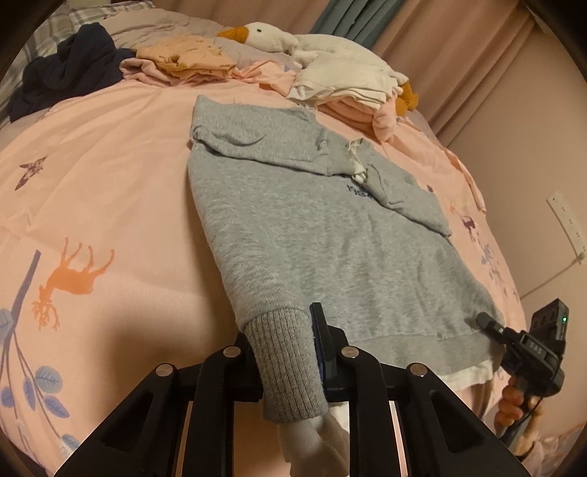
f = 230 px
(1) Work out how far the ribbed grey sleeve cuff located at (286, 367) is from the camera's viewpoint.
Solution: 6.9 centimeters.
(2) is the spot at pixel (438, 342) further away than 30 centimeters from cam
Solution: No.
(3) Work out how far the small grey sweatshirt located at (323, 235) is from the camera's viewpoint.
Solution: 21.6 centimeters.
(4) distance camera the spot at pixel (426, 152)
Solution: 59.5 centimeters.
